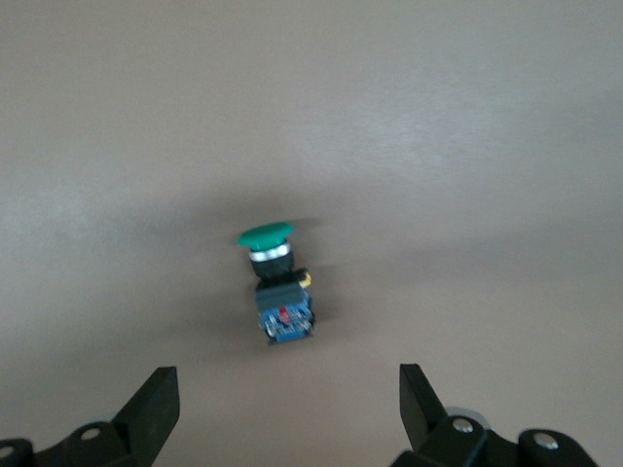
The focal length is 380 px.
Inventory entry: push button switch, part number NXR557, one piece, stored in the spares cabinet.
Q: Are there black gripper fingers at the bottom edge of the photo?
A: Yes, black gripper fingers show at the bottom left and bottom right.
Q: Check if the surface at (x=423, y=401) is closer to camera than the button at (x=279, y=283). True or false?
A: True
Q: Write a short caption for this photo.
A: Green push button on a plain surface
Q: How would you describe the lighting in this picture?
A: The lighting is soft and rather dim, with faint glare and blurry shadows on the surface.
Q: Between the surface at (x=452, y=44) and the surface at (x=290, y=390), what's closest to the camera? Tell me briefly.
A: Closer: the surface at (x=452, y=44)
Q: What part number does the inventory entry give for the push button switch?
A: The part number given is NXR557.
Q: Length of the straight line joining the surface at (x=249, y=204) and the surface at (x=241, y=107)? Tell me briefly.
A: Looks like 6.9 centimetres.
